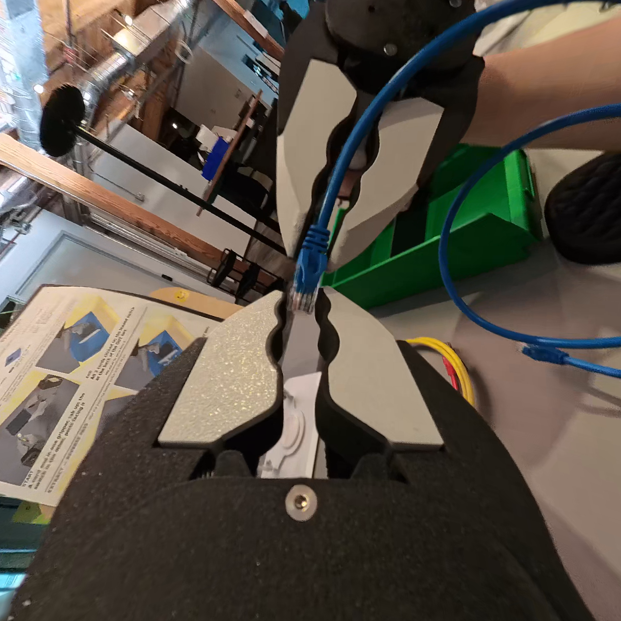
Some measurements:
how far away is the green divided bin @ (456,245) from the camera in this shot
The z-distance from the camera to the green divided bin @ (456,245) is 31.4 cm.
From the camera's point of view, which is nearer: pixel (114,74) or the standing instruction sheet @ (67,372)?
The nearer to the camera, of pixel (114,74) and the standing instruction sheet @ (67,372), is the standing instruction sheet @ (67,372).
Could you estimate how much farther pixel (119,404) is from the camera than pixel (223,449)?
The camera's distance to pixel (119,404) is greater than its distance to pixel (223,449) by 31.6 cm.
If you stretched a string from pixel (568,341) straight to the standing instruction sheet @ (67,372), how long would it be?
Pixel (568,341) and the standing instruction sheet @ (67,372) sit about 56.8 cm from each other.
